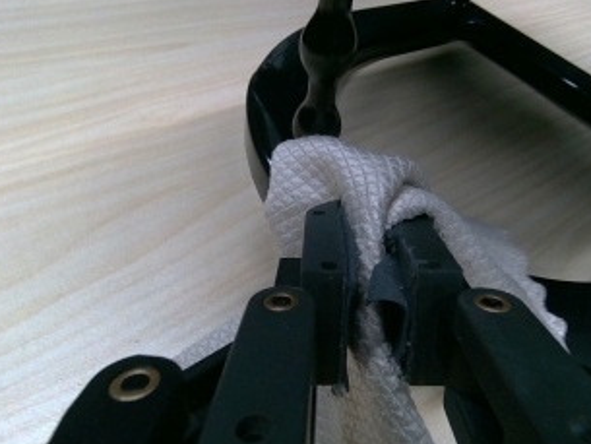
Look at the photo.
Input: How far does the camera sit from the turned post at pixel [328, 51]? Roughly is fine.
Output: around 13 centimeters
Input: Work out how far pixel [559, 185] is from the camera's viewpoint. Roughly is fine.
Output: around 20 centimeters
Input: need distance the turned post at pixel [328, 51] to pixel [330, 212]
Roughly is fine.
Output: around 6 centimeters
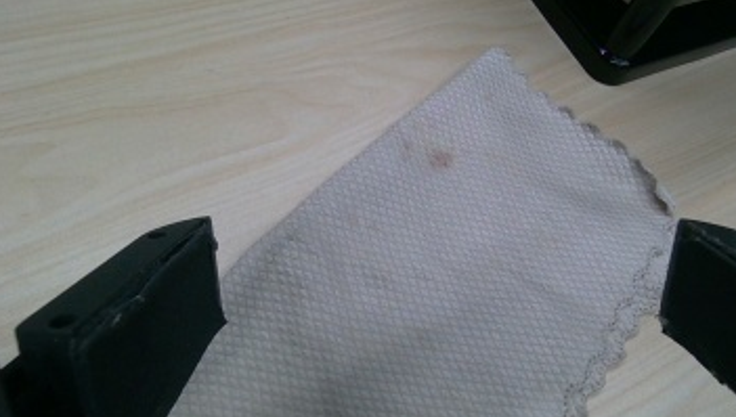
Input: How far does the camera sit from the cloth at pixel [447, 294]? Roughly is fine.
Output: around 17 centimeters
Input: Work out how far pixel [596, 363] is from the camera's viewpoint. Roughly is fine.
Output: around 16 centimeters
Input: need distance the cloth at pixel [447, 294] to pixel [36, 172]
Roughly is fine.
Output: around 16 centimeters
